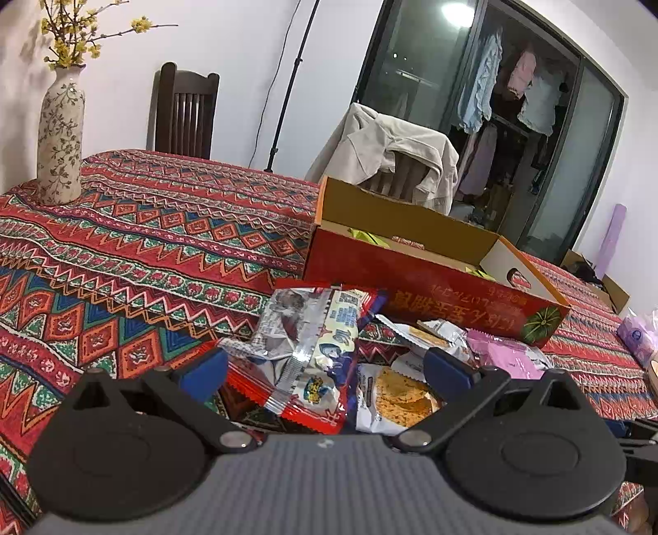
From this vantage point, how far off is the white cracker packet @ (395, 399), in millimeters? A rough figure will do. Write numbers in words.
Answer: One hundred eighty millimetres.
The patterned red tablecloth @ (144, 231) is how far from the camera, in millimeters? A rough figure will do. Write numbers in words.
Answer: Three hundred three millimetres.
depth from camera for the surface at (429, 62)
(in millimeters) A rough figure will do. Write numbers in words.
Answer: One thousand six hundred forty-one millimetres.
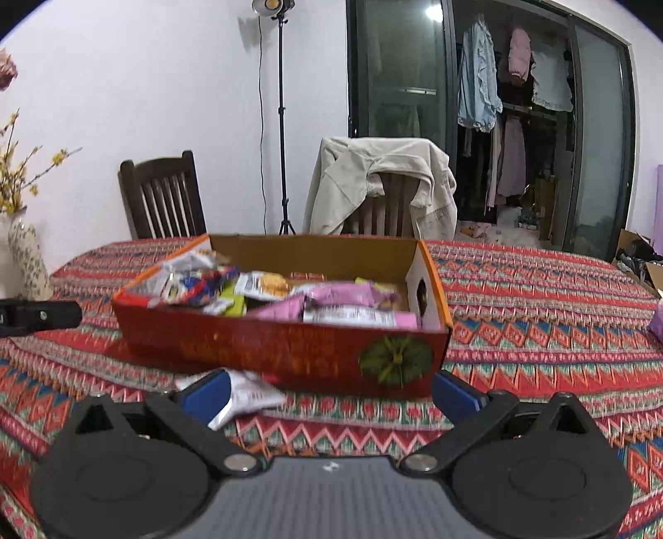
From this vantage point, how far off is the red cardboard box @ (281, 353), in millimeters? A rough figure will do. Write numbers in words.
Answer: Two hundred forty-six millimetres.
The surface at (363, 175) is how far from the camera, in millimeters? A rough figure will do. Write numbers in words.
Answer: One thousand seventy-four millimetres.
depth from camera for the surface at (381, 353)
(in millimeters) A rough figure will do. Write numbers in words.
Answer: Two hundred thirty millimetres.
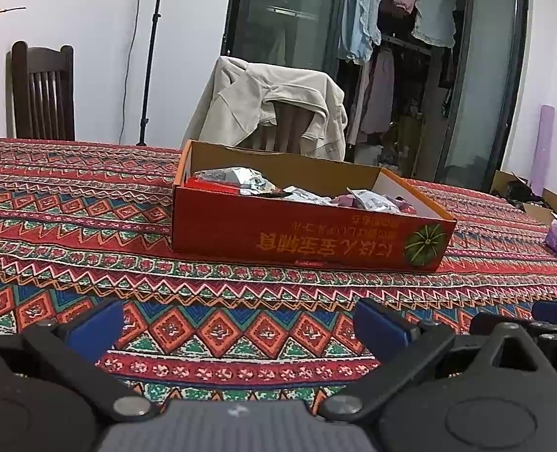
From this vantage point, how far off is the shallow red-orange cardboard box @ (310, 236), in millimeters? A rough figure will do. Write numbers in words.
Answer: Three hundred seventy millimetres.
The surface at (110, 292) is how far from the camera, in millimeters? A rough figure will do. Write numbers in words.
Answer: Two hundred seventy-one millimetres.
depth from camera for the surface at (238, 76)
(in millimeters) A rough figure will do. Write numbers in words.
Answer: One thousand one hundred ninety-two millimetres.
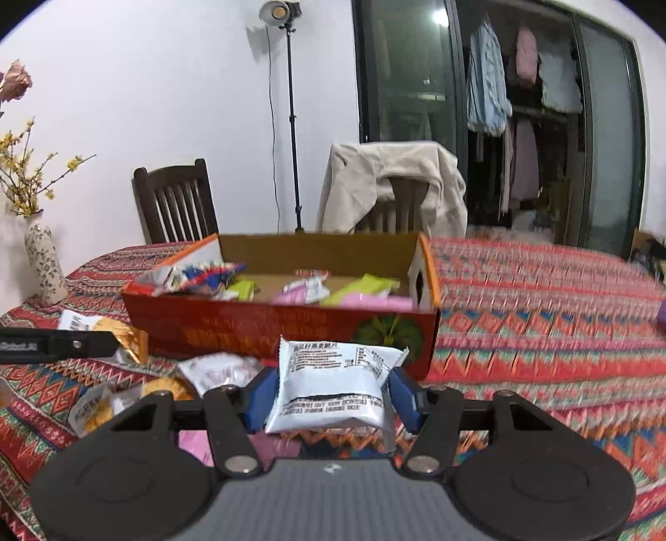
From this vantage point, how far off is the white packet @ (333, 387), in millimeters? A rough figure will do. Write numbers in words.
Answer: One hundred twenty-one millimetres.
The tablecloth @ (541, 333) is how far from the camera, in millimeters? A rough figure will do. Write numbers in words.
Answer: Two hundred ninety-eight millimetres.
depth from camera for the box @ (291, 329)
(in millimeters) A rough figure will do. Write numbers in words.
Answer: Two hundred fifty-four millimetres.
